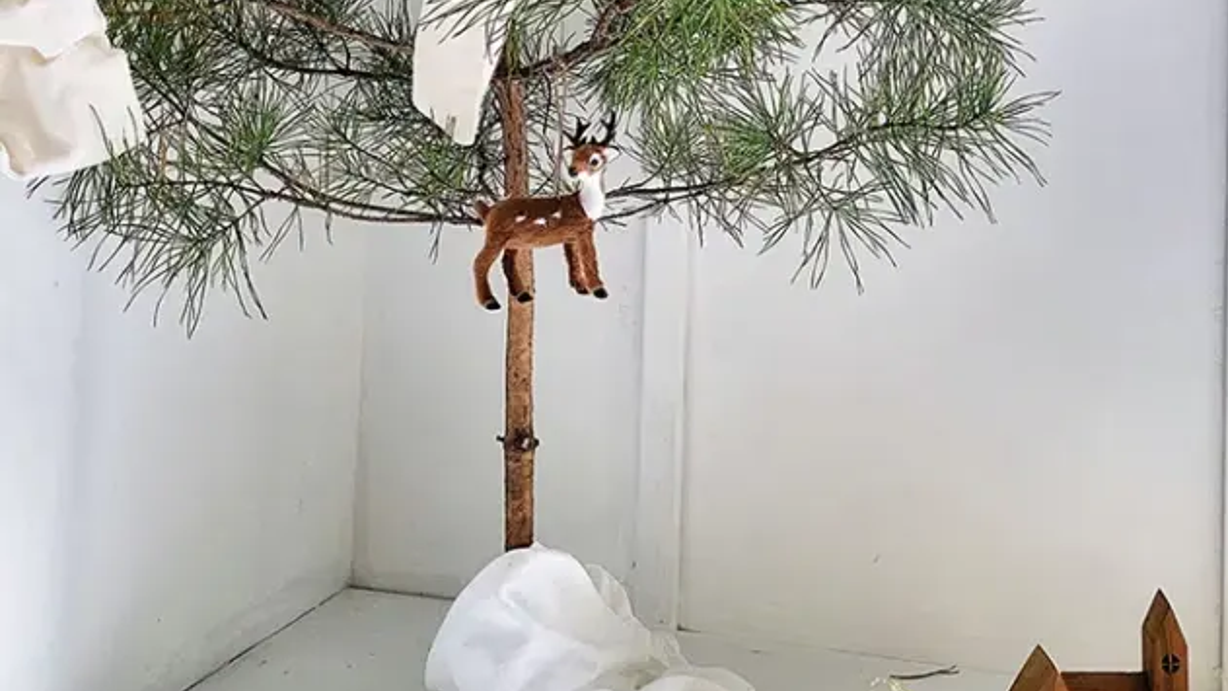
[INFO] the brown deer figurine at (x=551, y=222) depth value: 1.60 m
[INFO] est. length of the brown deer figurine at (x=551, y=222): 0.14 m
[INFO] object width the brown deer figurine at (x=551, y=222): 0.08 m
